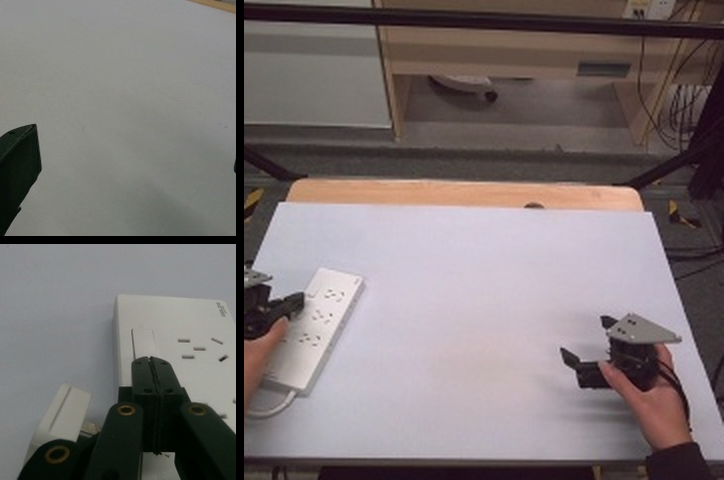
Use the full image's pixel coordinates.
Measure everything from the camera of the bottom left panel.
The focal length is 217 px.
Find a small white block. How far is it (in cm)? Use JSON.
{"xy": [60, 418], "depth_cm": 8.8}
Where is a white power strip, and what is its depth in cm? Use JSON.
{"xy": [193, 367], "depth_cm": 12.9}
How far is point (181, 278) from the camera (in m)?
0.219
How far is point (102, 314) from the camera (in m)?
0.179
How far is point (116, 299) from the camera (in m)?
0.156
